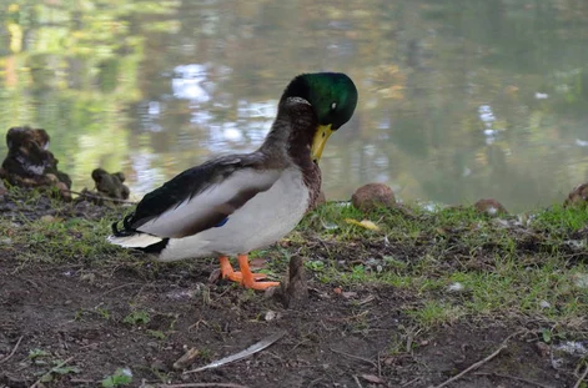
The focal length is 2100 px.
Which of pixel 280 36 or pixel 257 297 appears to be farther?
pixel 280 36

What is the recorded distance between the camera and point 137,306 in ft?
23.5

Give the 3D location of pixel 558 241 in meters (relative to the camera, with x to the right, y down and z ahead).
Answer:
(1.11, 0.20, 8.81)

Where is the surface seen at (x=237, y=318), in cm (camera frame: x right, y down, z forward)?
(-19, 42, 703)

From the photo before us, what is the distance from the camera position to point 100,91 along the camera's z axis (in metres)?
14.6

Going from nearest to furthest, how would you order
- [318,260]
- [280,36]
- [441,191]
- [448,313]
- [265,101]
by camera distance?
[448,313], [318,260], [441,191], [265,101], [280,36]

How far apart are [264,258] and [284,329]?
63.6 inches

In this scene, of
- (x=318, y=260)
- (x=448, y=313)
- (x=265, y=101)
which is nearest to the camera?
(x=448, y=313)

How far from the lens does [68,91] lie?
14.5 m

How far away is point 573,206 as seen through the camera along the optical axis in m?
9.79

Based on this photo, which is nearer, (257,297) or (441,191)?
(257,297)

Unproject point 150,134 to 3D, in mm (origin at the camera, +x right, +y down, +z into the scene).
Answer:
(-899, -375, 13145)

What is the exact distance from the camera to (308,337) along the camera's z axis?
22.3 ft

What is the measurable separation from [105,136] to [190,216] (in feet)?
19.3

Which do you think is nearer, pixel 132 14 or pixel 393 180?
pixel 393 180

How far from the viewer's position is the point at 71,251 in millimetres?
8319

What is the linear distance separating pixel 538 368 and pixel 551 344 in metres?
0.28

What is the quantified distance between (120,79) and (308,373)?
8978 millimetres

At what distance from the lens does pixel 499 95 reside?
1507cm

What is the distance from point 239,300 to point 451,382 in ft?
3.97

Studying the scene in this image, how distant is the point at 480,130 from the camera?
1371cm

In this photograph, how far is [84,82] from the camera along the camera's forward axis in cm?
1493

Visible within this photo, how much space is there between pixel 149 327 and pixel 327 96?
1094 mm
